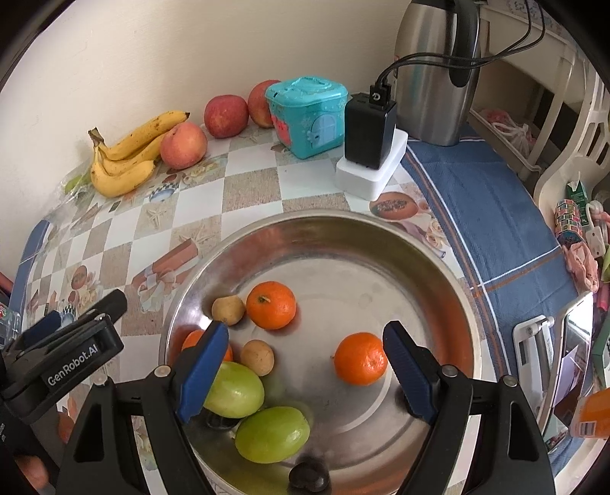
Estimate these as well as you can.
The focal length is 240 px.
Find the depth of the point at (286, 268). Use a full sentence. Relative to the camera, the point at (286, 268) sits at a depth of 200 millimeters.
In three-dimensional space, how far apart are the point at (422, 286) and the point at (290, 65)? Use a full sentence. The point at (290, 65) lies at a distance from the point at (422, 286) of about 399 millimeters.
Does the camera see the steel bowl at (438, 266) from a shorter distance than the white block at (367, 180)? yes
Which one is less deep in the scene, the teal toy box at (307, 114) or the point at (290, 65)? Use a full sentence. Of the teal toy box at (307, 114) and the point at (290, 65), the one in front from the camera's view is the teal toy box at (307, 114).
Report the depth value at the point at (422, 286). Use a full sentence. Measured from the camera, the point at (422, 286) is 166 millimeters away.
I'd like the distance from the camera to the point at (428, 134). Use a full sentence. The depth of the point at (428, 134) is 267 millimeters.
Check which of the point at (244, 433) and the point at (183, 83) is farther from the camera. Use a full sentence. Comparing the point at (183, 83) and the point at (244, 433), the more distant object is the point at (183, 83).
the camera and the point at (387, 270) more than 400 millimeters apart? no
